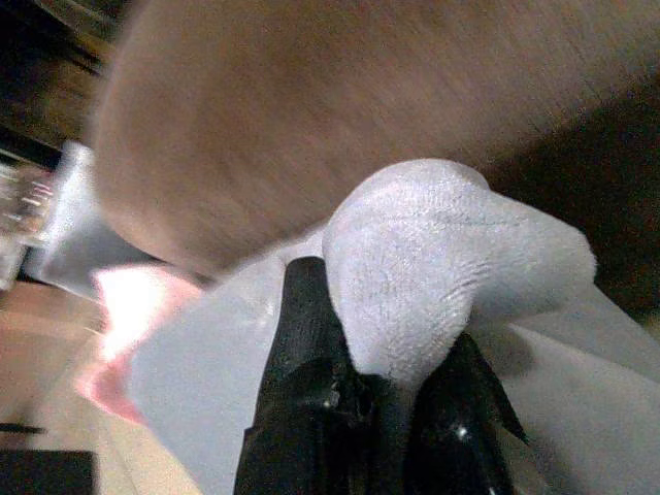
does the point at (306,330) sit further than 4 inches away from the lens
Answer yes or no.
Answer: no
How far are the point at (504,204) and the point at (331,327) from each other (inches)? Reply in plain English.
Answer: That's roughly 1.3 inches.
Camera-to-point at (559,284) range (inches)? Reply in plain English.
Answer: Roughly 2.4 inches from the viewpoint.
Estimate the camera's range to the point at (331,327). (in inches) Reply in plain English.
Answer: 2.5 inches from the camera.
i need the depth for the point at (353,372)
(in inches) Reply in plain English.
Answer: The camera is 2.3 inches from the point at (353,372).
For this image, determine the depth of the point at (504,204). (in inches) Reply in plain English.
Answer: Roughly 2.5 inches from the viewpoint.
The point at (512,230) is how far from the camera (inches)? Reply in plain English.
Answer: 2.4 inches, roughly.
